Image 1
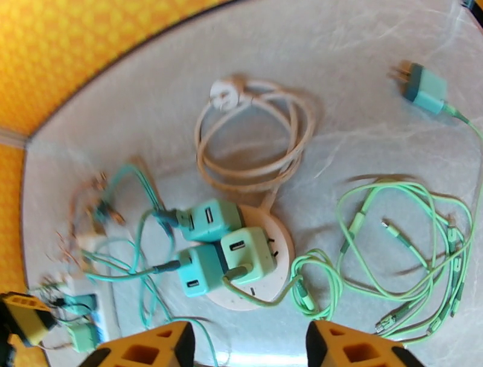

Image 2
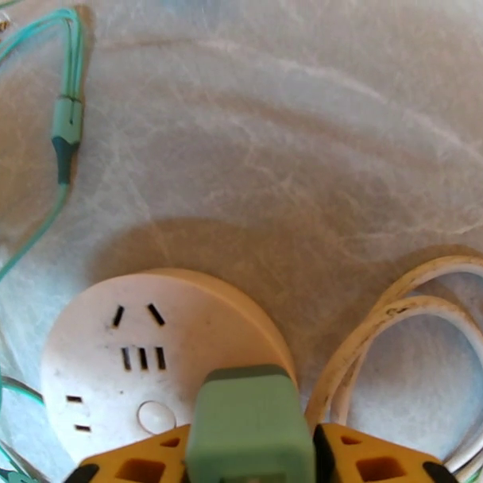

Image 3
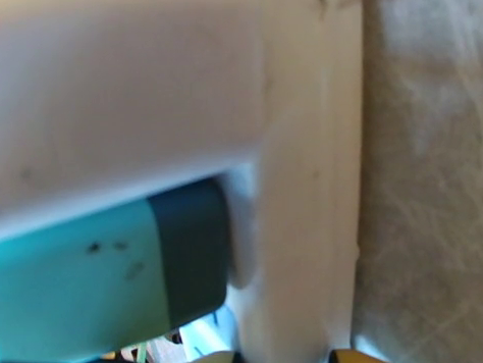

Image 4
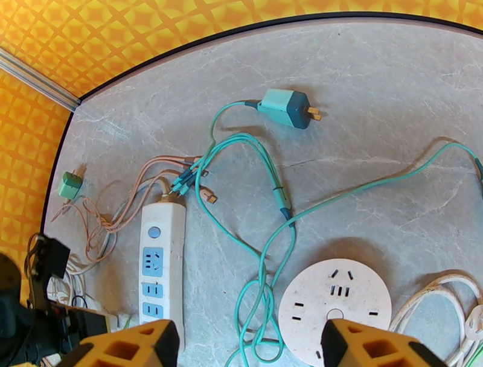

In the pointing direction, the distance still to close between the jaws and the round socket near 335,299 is 7.3 cm.
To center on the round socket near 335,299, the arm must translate right.
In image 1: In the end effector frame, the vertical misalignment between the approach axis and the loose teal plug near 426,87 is 9.7 cm up.
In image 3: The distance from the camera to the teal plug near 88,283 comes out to 5.7 cm.
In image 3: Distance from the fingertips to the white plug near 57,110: 7.5 cm.
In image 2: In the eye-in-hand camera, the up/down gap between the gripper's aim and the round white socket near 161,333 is 1.8 cm up.
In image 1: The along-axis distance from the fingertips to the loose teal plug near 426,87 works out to 15.8 cm.
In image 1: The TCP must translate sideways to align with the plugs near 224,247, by 2.1 cm to the left.
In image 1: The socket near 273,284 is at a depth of 21.8 cm.
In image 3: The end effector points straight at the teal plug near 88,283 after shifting 3.2 cm to the left and 3.9 cm up.
